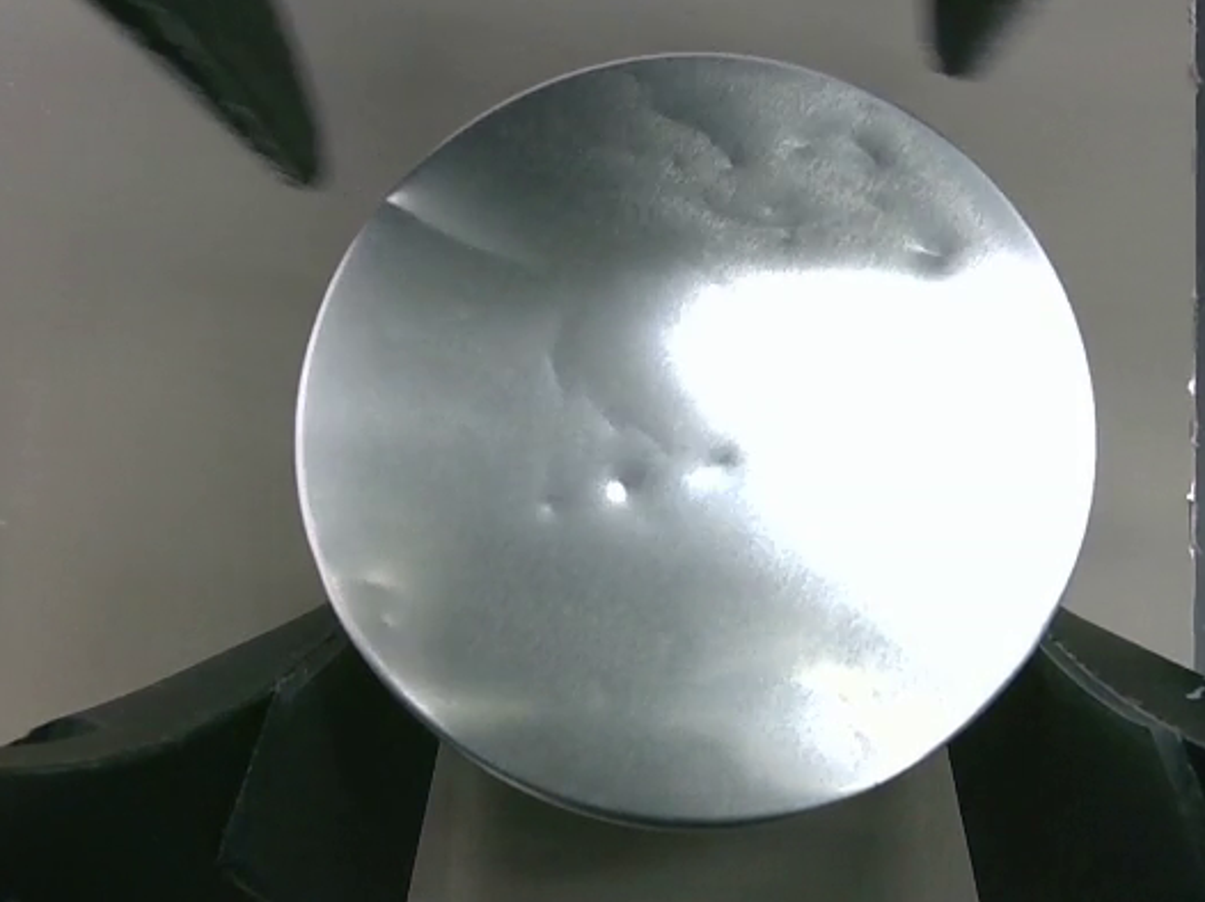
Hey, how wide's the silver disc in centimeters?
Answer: Roughly 8.1 cm.
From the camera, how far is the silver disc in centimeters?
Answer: Roughly 8.9 cm.
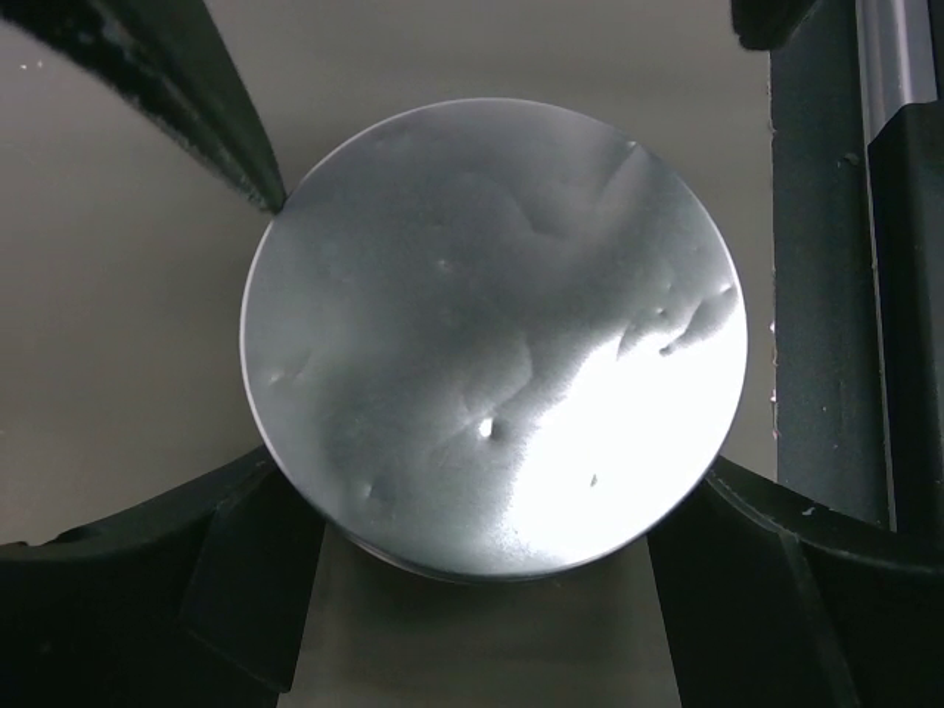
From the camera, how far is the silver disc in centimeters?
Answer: Roughly 9.2 cm.
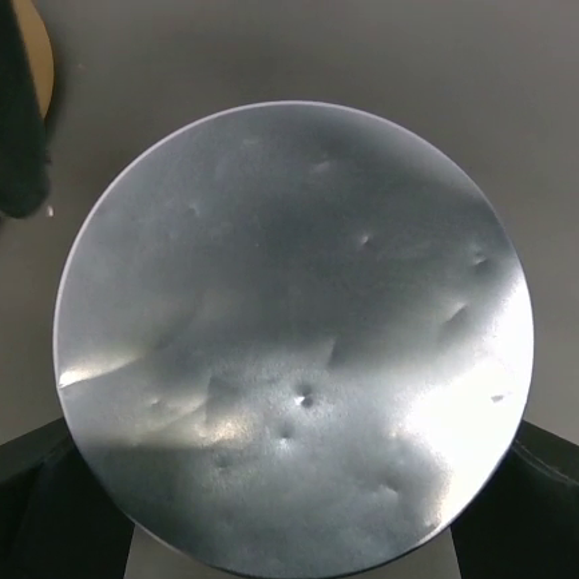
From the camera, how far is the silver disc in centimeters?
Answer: Roughly 8.4 cm.
